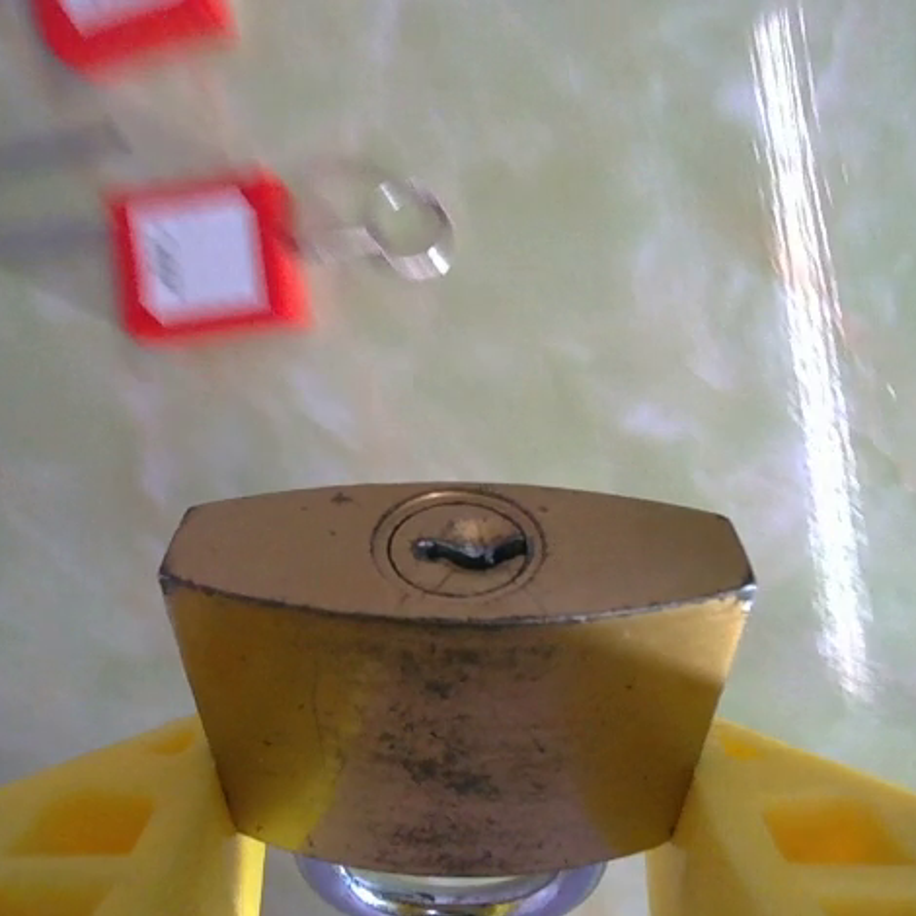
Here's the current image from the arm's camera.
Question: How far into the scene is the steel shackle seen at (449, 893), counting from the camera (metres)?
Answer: 0.081m.

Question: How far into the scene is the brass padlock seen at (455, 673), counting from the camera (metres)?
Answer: 0.059m.

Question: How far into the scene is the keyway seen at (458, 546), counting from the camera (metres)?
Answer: 0.063m.

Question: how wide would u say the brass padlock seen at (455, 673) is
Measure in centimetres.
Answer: That'd be about 4.6cm.

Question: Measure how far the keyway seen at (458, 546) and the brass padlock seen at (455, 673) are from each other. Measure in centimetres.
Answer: Somewhere around 1.0cm.

